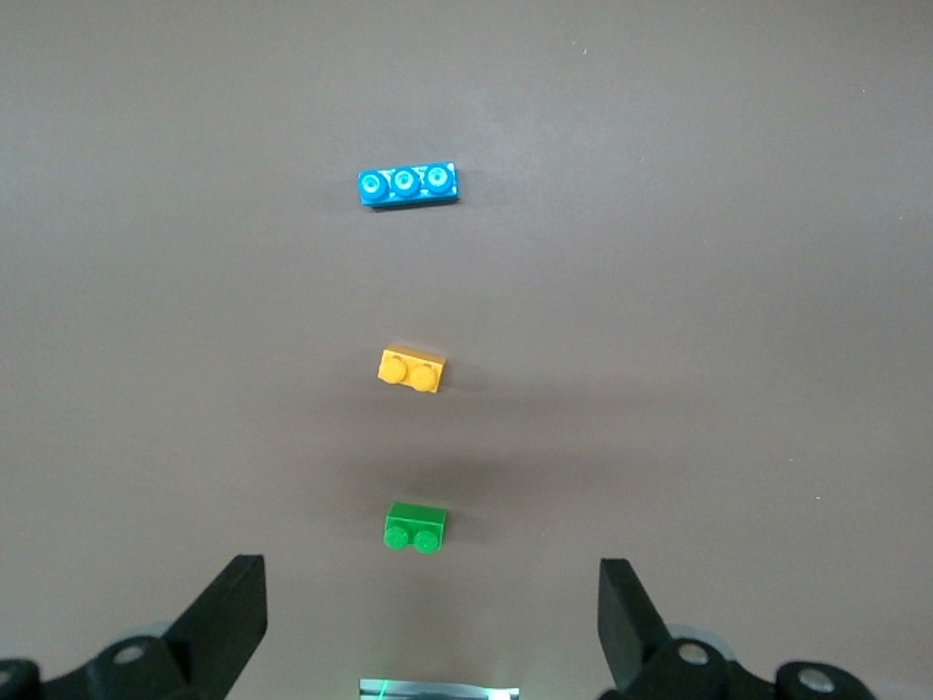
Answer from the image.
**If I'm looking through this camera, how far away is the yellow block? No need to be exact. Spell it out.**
fifty-seven centimetres

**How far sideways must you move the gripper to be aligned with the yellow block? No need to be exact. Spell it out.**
left by five centimetres

